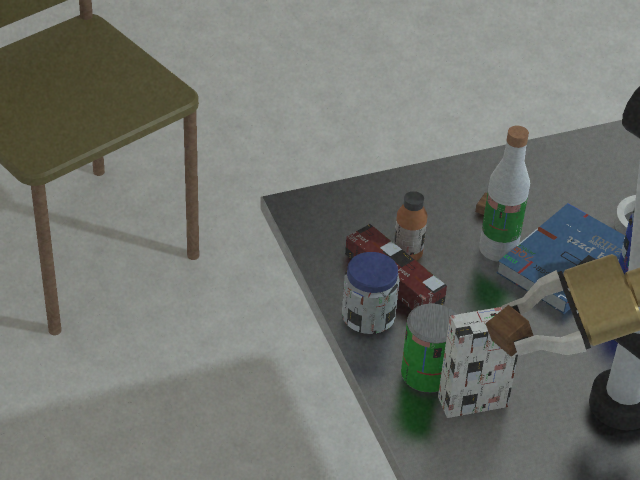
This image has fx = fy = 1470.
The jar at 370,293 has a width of 0.08 m.
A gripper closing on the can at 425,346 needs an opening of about 0.06 m.
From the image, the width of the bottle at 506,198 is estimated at 0.06 m.
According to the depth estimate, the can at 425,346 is 1.98 m from the camera.
